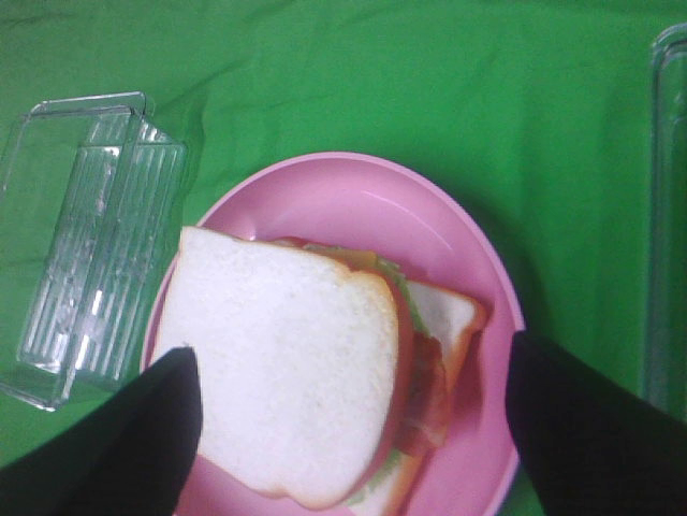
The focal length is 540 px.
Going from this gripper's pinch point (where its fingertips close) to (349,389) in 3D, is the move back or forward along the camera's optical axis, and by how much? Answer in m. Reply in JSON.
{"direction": "forward", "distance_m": 0.096}

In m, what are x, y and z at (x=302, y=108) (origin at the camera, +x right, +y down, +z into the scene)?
(-0.026, -0.081, 0.333)

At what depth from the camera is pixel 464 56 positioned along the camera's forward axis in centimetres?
28.7

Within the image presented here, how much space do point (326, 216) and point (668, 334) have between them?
166 mm

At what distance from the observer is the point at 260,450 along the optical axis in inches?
9.13

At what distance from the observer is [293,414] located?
0.227 m

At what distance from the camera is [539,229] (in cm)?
24.6

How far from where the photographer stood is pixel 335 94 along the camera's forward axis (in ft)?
1.058

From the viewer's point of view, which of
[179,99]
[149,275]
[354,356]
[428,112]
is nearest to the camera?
[354,356]

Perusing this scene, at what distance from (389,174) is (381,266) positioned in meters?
0.045

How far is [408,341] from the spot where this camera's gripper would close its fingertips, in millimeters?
103

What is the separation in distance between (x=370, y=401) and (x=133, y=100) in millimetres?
242

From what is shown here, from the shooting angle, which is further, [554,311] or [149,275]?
[149,275]

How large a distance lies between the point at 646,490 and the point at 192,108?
1.202 ft

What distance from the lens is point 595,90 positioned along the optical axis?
0.249 meters

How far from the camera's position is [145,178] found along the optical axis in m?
0.383

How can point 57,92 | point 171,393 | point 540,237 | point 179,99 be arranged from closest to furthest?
point 171,393 → point 540,237 → point 179,99 → point 57,92

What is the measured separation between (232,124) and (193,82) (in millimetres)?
57

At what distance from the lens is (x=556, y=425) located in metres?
0.094

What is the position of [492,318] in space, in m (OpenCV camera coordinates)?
(0.065, 0.035, 0.235)

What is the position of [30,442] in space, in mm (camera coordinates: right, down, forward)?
(-218, 142, 376)

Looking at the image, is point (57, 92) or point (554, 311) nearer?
point (554, 311)

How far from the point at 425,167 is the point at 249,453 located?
162mm

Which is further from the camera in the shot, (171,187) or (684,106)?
(171,187)

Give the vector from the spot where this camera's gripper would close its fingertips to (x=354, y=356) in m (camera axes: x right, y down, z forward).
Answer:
(0.004, 0.017, 0.098)

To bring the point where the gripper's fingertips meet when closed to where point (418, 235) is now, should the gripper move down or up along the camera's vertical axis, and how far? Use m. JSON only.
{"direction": "up", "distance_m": 0.032}

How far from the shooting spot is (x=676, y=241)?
21.9 cm
